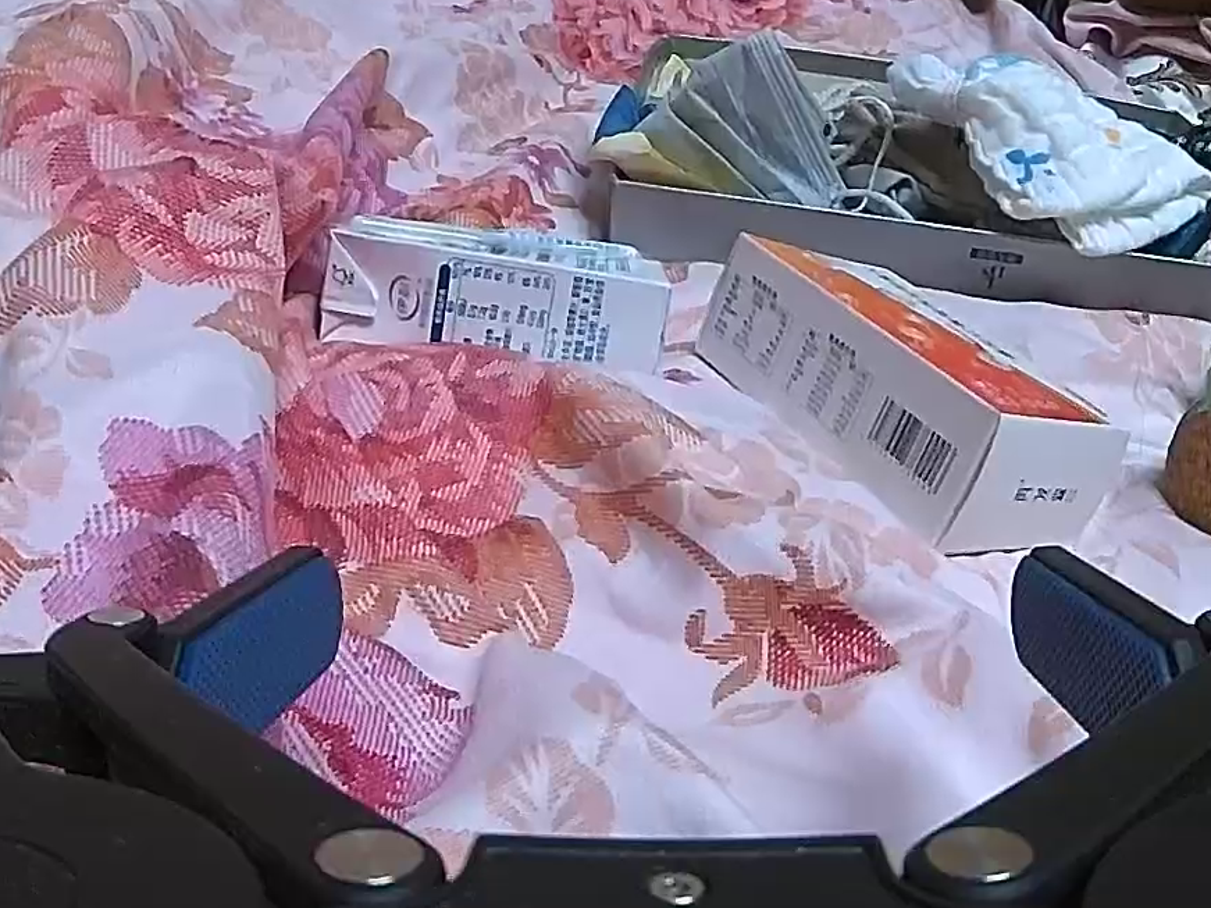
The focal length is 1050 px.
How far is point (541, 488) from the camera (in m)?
0.263
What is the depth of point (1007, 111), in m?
0.436
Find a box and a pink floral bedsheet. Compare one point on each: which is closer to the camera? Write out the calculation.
Box: pixel (978, 455), depth: about 26.8 cm
Pink floral bedsheet: pixel (622, 612), depth: about 23.5 cm
Comparison: 23.5 < 26.8
Closer: pink floral bedsheet
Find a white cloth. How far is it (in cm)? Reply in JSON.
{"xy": [1054, 155], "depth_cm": 42.5}
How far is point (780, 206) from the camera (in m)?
0.436
